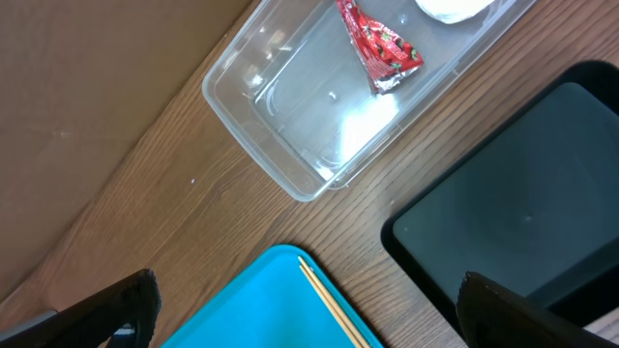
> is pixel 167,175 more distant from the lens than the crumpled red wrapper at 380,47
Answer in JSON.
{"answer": true}
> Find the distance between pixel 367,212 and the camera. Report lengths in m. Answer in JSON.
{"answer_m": 0.403}
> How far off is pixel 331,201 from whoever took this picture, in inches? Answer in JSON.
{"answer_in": 16.5}
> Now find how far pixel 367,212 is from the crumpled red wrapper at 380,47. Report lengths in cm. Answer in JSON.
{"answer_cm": 20.3}
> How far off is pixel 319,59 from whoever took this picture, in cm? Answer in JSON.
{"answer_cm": 41.7}
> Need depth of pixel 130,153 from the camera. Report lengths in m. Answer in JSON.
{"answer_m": 0.524}
